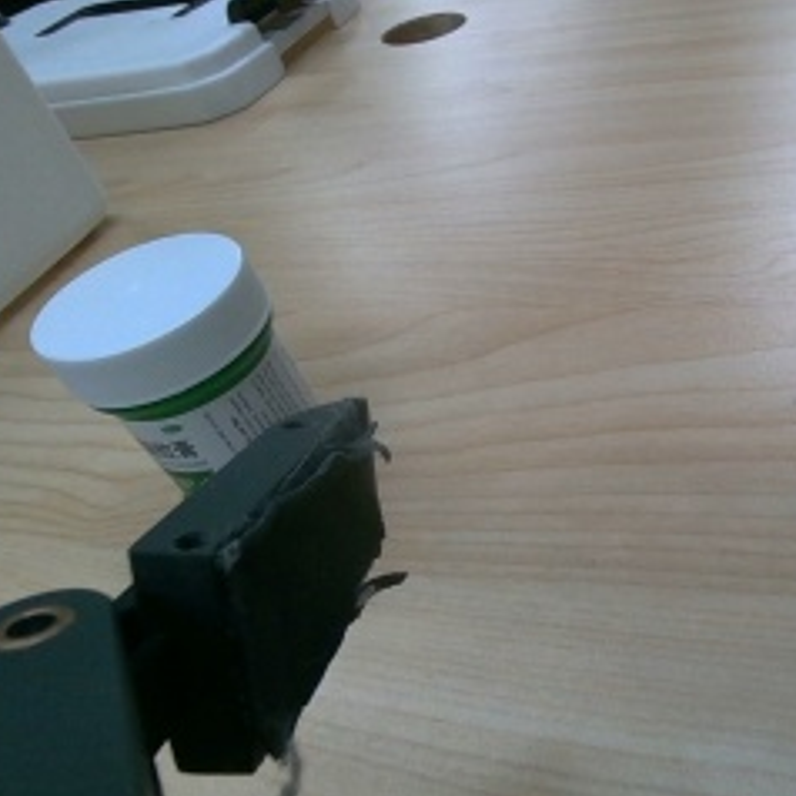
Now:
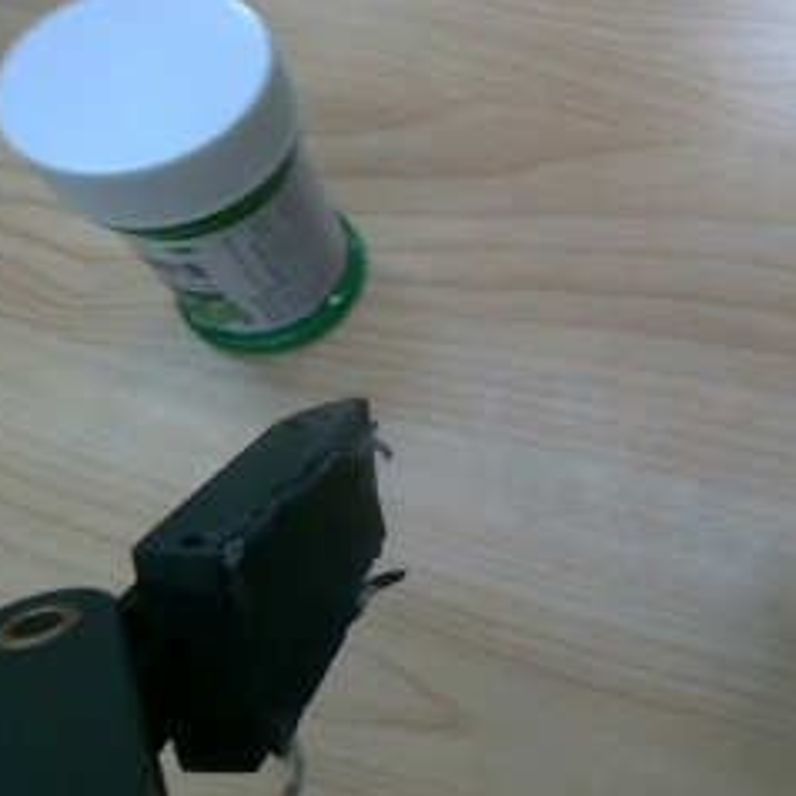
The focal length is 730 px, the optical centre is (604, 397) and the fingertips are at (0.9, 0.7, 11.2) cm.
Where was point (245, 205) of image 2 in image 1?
[222, 379]
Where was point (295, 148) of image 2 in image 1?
[268, 332]
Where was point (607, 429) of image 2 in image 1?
[562, 553]
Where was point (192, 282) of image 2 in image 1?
[183, 462]
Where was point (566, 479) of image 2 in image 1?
[523, 604]
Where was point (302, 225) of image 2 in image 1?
[278, 403]
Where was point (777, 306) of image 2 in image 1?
[719, 422]
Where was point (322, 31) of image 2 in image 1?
[325, 285]
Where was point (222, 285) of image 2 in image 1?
[209, 462]
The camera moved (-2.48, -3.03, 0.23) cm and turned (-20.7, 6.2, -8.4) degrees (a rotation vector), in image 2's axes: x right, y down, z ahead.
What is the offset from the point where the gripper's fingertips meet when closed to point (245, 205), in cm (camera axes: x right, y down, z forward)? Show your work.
In image 1: (222, 379)
Lens distortion: small
With the camera's turn undone = (222, 379) rotated by (20.7, -6.2, 8.4) degrees = (99, 15)
Shift in y = 15 - 205 = -190 px
Pixels from centre = 15 - 397 = -382 px
Depth = (focal length × move down - pixels from centre × move ahead) / shift = (730 × (-3.03) - (-382) × 0.23) / (-190) = (-2211.9 - (-87.86)) / (-190) = -2124.04 / (-190) = 11.2 cm
Right of the camera = (x - centre x) × depth / focal length = (245 - 604) × 11.2 / 730 = -5.5 cm
Down from the camera = (y - centre y) × depth / focal length = (205 - 397) × 11.2 / 730 = -2.9 cm
From the fingertips = (right, down, depth) - fingertips = (-5.5, -2.9, 11.2) - (0.9, 0.7, 11.2) = (-6.4, -3.6, 0.0) cm
Would closing now pinch that exact spot? no
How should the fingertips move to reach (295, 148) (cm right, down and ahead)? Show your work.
In image 1: (268, 332)
Lens distortion: small
With the camera's turn undone = (268, 332) rotated by (20.7, -6.2, 8.4) degrees = (154, -37)
Shift in y = -37 - 148 = -185 px
Pixels from centre = -37 - 397 = -434 px
Depth = (focal length × move down - pixels from centre × move ahead) / shift = (730 × (-3.03) - (-434) × 0.23) / (-185) = (-2211.9 - (-99.82)) / (-185) = -2112.08 / (-185) = 11.4 cm
Right of the camera = (x - centre x) × depth / focal length = (295 - 604) × 11.4 / 730 = -4.8 cm
Down from the camera = (y - centre y) × depth / focal length = (148 - 397) × 11.4 / 730 = -3.9 cm
From the fingertips = (right, down, depth) - fingertips = (-4.8, -3.9, 11.4) - (0.9, 0.7, 11.2) = (-5.7, -4.6, 0.2) cm
Would closing now pinch that exact spot? no
